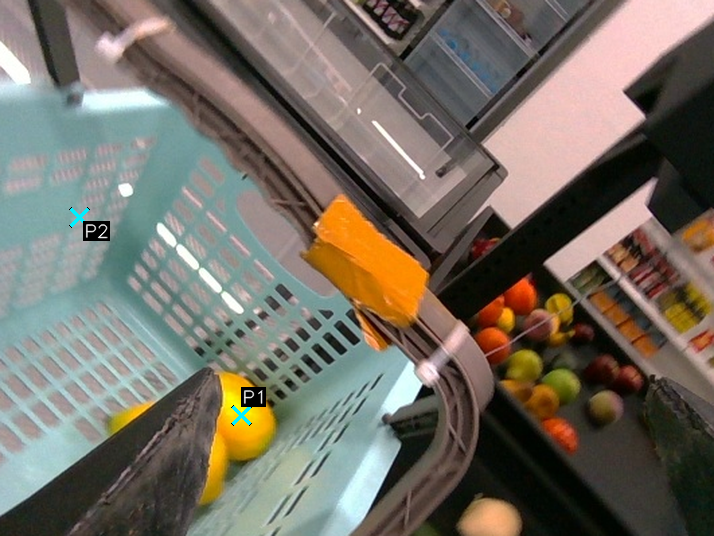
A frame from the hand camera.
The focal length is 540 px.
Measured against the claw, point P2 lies left.
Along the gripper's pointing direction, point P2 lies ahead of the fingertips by 28.2 centimeters.
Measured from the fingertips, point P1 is 35.7 centimeters away.
